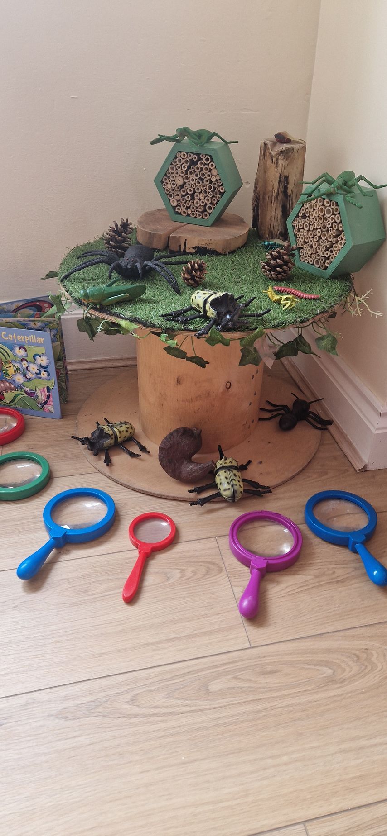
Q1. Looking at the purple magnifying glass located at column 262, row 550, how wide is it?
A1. About 11 centimeters.

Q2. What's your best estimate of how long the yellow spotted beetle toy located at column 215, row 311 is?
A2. About 16 centimeters.

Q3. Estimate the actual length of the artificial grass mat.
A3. About 48 centimeters.

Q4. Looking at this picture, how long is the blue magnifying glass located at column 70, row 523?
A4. About 20 centimeters.

